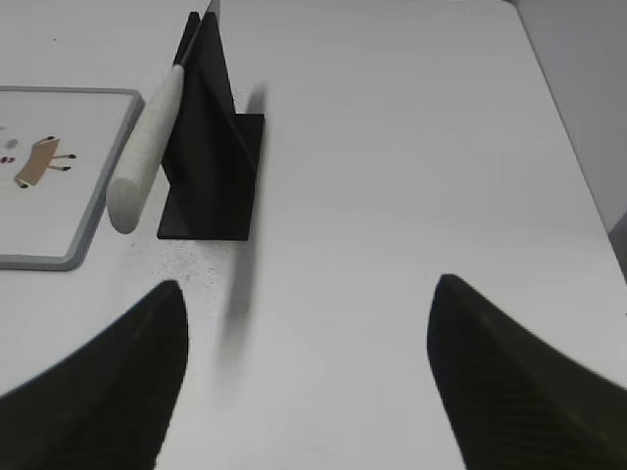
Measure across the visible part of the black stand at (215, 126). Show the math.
True size ≈ 16.9 cm
Edges: (201, 239), (224, 56)
Size in pixels = sqrt((224 - 201)^2 + (239 - 56)^2) = 184 px
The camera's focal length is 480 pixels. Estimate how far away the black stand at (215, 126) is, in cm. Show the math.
Depth = focal length * true size / size in pixels = 480 * 16.9 / 184 = 44.1 cm
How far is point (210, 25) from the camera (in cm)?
39.4
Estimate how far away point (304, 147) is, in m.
0.471
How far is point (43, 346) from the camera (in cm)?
35.7
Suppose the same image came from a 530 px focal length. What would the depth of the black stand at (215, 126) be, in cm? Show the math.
Depth = focal length * true size / size in pixels = 530 * 16.9 / 184 = 48.7 cm
